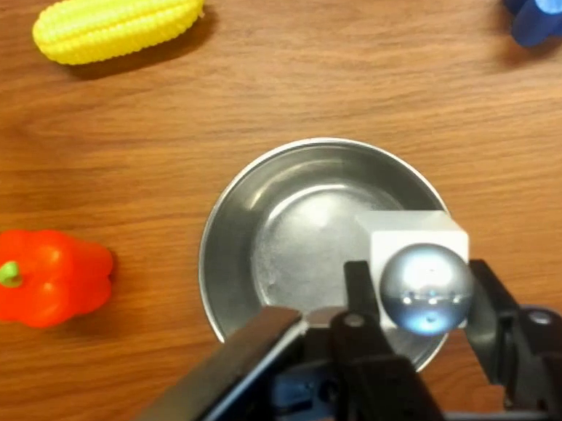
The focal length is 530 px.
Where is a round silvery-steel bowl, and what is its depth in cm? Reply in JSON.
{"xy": [280, 242], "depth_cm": 28.8}
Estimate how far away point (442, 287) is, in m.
0.148
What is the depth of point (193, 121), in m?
0.296
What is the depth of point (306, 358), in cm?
11.8
